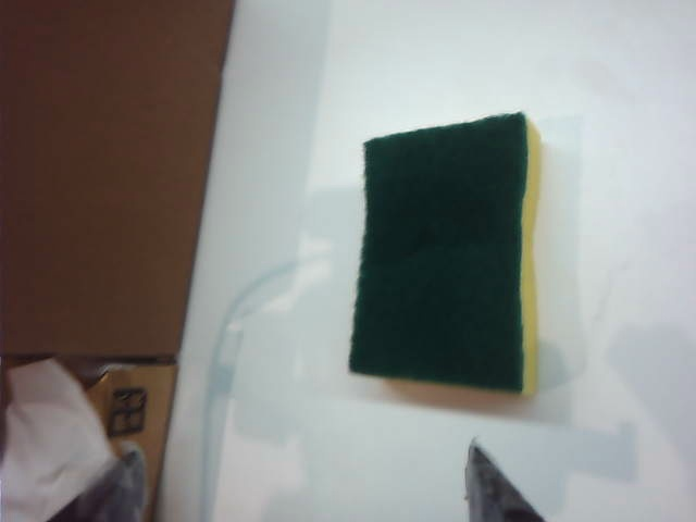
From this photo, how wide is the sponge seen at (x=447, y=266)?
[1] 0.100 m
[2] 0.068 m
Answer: 2
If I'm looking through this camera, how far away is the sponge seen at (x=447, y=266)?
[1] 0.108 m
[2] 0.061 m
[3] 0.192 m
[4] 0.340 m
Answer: 3
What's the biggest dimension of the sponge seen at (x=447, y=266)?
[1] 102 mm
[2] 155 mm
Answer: 1
